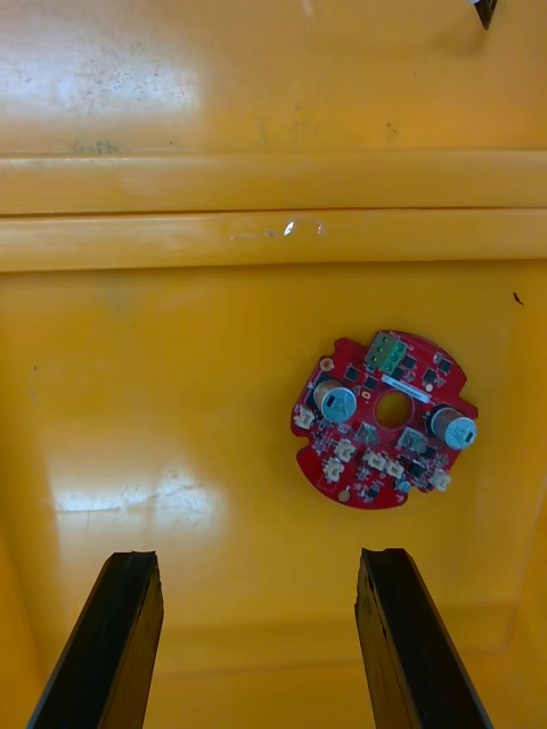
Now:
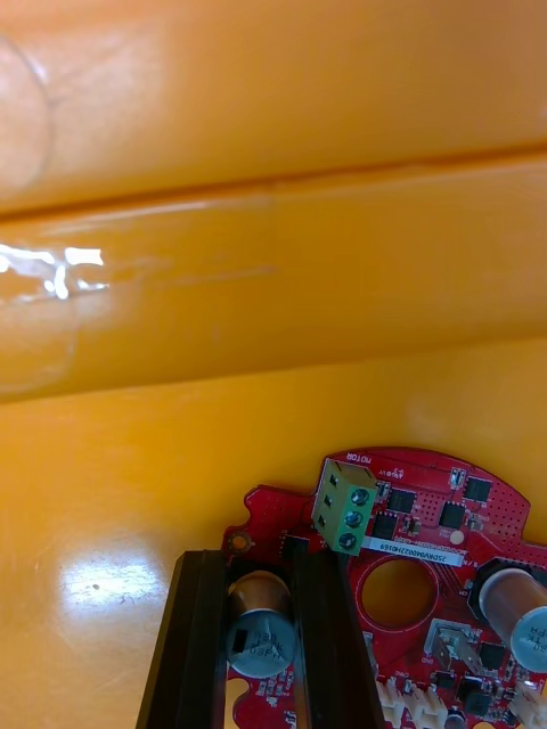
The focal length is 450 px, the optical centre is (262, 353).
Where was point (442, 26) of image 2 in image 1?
[436, 118]
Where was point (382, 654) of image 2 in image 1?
[365, 438]
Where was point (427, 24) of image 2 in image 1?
[429, 116]
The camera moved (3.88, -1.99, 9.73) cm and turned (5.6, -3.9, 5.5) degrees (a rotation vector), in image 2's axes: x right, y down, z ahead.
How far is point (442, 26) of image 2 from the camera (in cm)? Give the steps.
Same point in image 1: (436, 118)
Lens distortion: small
With the camera's turn undone = (436, 118) rotated by (-5.6, 3.9, -5.5) degrees = (442, 150)
Disparity in y = 150 − 26 = 124 px
Pixels from centre = 150 − 353 = -203 px
Depth = (focal length × move down − pixels from centre × move ahead) / disparity = (450 × (-1.99) − (-203) × 9.73) / 124 = (-895.5 − (-1975.19)) / 124 = 1079.69 / 124 = 8.7 cm
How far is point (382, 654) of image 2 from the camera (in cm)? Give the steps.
Same point in image 1: (365, 438)
Lens distortion: small
With the camera's turn undone = (365, 438) rotated by (-5.6, 3.9, -5.5) degrees = (411, 474)
Disparity in y = 474 − 654 = -180 px
Pixels from centre = 474 − 353 = 121 px
Depth = (focal length × move down − pixels from centre × move ahead) / disparity = (450 × (-1.99) − 121 × 9.73) / (-180) = (-895.5 − 1177.33) / (-180) = -2072.83 / (-180) = 11.5 cm
